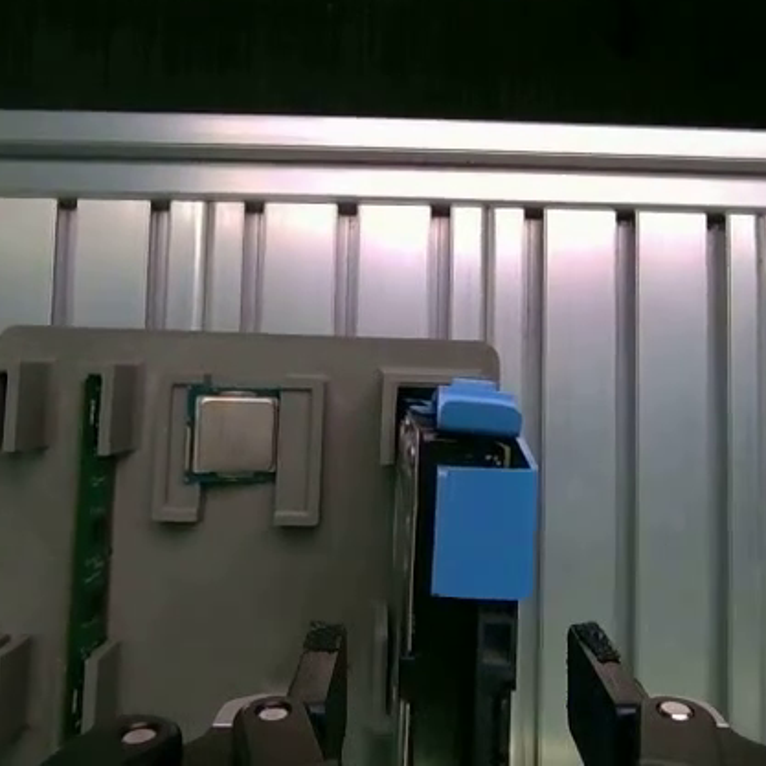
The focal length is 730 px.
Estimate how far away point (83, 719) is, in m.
0.266
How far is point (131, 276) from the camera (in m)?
0.303
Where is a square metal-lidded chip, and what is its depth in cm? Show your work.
Location: (234, 443)
Edges: (193, 435), (276, 435)
Size in pixels = 276 - 193 = 83 px
Actual size: about 3.2 cm
Depth = focal length * actual size / size in pixels = 730 * 3.2 / 83 = 28.1 cm
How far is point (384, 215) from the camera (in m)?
0.308
